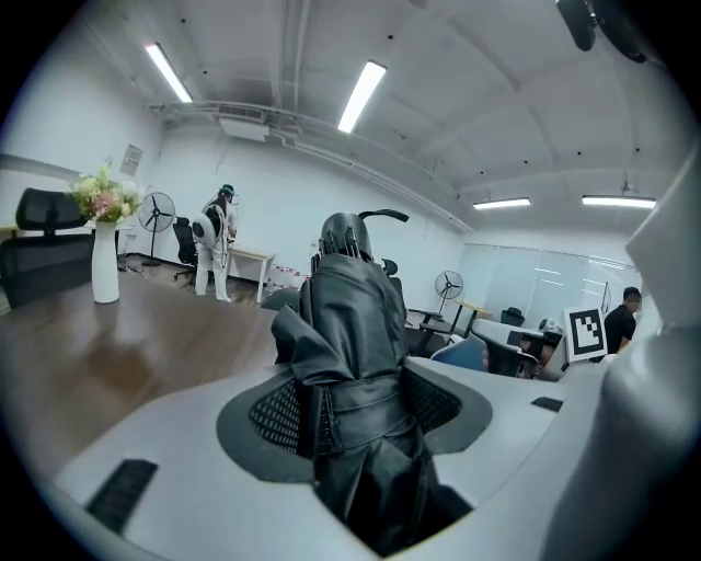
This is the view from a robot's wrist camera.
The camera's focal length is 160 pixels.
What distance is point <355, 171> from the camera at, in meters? ~2.790 meters
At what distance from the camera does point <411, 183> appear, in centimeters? ~340.6 centimeters
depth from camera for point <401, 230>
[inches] ~144.5 inches
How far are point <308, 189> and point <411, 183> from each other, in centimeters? ~231.9 centimeters
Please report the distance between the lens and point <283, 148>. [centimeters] ~257.3 centimeters
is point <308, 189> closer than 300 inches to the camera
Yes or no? yes
